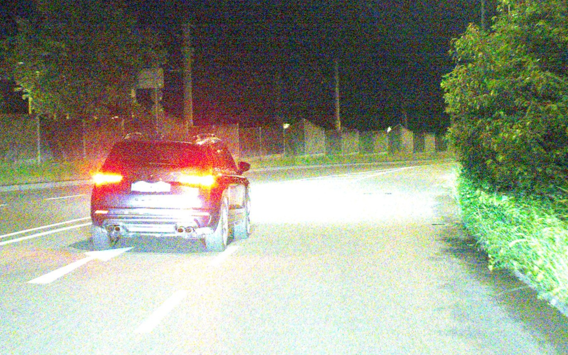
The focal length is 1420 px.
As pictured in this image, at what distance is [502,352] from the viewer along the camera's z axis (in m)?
10.6

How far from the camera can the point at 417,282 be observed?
15.8 meters

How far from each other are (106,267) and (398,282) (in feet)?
11.5

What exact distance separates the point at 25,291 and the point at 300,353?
15.6 ft

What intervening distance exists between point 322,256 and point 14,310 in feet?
24.0

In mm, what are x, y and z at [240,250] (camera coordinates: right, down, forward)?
(-598, 1006, 19722)

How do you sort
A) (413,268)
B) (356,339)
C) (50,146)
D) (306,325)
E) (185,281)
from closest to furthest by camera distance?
1. (356,339)
2. (306,325)
3. (185,281)
4. (413,268)
5. (50,146)

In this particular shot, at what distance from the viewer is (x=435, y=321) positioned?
12.4m

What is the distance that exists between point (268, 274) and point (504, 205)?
2.98 meters

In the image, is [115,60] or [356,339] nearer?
[356,339]

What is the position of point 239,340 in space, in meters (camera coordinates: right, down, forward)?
(-0.34, 1.24, 10.90)

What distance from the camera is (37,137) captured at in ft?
155

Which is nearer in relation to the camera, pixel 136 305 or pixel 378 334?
pixel 378 334

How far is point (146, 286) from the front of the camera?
1478 centimetres

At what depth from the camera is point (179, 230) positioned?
17932 millimetres

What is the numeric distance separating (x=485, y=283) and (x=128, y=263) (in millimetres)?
4470

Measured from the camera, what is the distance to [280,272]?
54.8 ft

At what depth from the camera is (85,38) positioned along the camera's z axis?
5059 cm

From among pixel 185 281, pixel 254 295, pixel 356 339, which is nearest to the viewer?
pixel 356 339

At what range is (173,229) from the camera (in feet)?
58.8

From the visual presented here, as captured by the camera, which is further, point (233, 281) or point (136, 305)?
point (233, 281)

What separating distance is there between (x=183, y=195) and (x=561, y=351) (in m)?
7.98

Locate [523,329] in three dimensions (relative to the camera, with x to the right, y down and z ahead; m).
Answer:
(1.98, 1.24, 11.80)
